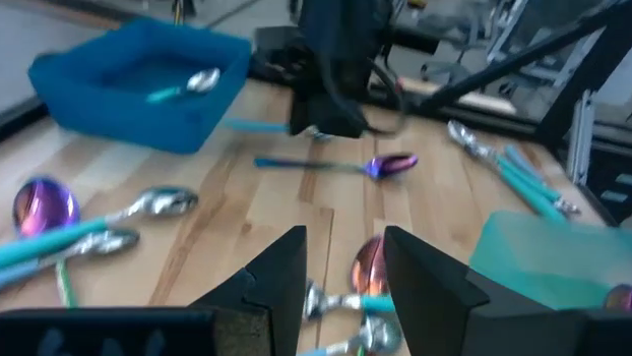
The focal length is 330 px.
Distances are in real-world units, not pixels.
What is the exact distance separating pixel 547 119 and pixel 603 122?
8.65 inches

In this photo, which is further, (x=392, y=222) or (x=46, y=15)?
(x=46, y=15)

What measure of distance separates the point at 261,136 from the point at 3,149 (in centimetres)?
27.4

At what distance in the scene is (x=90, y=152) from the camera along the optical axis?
362 millimetres

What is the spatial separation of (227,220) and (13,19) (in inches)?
138.98

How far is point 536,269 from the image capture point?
33.5cm

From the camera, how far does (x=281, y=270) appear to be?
2.87 inches

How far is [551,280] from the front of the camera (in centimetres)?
33.0

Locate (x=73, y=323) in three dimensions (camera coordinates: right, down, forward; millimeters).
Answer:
(-26, 16, 35)

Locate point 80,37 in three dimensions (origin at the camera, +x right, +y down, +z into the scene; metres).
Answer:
(-1.887, -1.128, 2.627)

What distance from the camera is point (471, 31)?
2.890m

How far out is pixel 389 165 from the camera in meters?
0.412

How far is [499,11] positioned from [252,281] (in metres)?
3.434

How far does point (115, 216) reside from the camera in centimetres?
29.6

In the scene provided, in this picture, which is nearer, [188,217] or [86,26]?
[188,217]

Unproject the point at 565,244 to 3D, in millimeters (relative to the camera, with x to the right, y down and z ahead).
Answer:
(243, 65, 316)

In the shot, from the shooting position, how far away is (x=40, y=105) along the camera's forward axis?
0.385m

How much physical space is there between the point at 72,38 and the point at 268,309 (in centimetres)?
337.9

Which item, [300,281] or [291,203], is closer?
[300,281]

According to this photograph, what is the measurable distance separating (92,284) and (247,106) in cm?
32.8

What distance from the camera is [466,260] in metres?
0.334

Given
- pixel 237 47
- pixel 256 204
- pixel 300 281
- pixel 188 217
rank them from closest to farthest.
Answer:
pixel 300 281 → pixel 188 217 → pixel 256 204 → pixel 237 47

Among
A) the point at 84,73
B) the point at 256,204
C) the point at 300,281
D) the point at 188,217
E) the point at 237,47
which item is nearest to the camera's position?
the point at 300,281
